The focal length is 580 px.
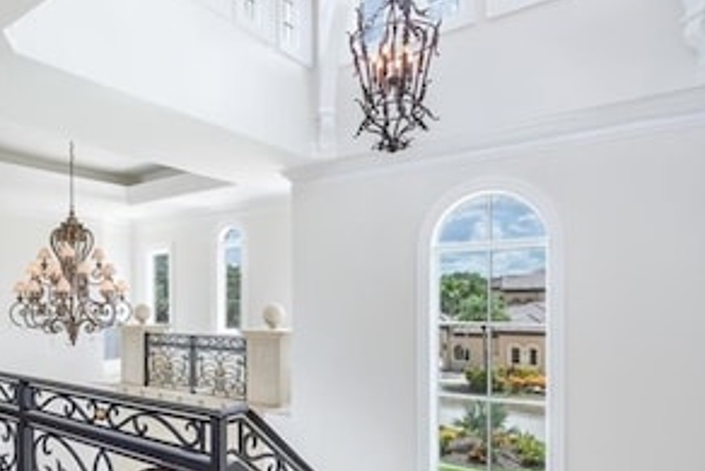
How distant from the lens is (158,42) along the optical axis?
388 centimetres

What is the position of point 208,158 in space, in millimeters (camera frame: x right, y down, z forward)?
(-1378, -700, 5344)

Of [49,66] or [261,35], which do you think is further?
[261,35]

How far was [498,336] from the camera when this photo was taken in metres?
5.07

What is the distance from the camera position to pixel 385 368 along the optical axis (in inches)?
208

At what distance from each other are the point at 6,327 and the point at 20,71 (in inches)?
202

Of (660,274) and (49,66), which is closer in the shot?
(49,66)

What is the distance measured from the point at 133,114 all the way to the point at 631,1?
11.1ft

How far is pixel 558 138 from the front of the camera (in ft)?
16.3

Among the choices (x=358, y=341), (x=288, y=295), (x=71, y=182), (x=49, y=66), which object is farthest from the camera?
(x=288, y=295)

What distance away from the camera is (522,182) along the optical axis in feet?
16.5

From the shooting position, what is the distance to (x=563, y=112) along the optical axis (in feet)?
15.9

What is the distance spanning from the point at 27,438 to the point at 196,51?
2.99 meters

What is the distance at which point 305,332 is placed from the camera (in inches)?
226

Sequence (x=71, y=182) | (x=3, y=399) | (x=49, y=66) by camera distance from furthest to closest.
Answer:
(x=71, y=182)
(x=49, y=66)
(x=3, y=399)

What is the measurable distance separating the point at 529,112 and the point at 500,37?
0.66 meters

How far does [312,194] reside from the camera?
19.2ft

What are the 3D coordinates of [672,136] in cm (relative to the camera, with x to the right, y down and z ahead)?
(192, -58, 464)

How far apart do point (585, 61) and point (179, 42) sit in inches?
110

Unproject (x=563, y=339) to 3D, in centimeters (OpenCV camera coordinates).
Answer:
(141, 80, 476)

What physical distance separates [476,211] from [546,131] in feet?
2.42

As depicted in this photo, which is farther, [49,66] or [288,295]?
[288,295]

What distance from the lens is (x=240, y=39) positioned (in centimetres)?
468
